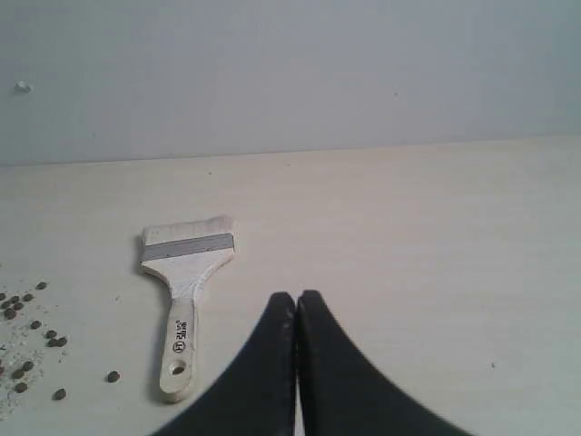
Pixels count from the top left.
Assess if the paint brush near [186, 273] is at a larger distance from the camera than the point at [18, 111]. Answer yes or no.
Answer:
no
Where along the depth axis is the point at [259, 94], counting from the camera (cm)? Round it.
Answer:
65
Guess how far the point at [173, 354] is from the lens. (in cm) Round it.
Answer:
35
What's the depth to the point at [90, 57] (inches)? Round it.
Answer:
25
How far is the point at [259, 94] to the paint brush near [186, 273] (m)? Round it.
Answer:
0.31
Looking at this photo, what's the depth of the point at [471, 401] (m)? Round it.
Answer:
0.31
